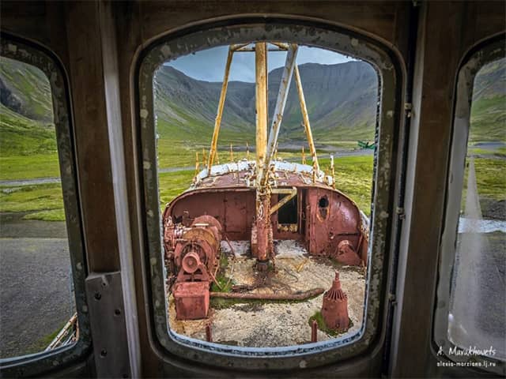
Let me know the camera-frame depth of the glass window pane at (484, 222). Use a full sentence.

The camera is 73.0 cm from the glass window pane at (484, 222).

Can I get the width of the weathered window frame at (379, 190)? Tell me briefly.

51.4 cm, roughly.

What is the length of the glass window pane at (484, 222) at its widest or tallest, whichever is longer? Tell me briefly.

close to 64.1 cm

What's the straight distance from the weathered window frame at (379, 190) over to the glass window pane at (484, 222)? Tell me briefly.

Estimated: 28.2 cm.

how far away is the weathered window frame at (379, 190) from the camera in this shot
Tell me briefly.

About 66.4 cm from the camera.

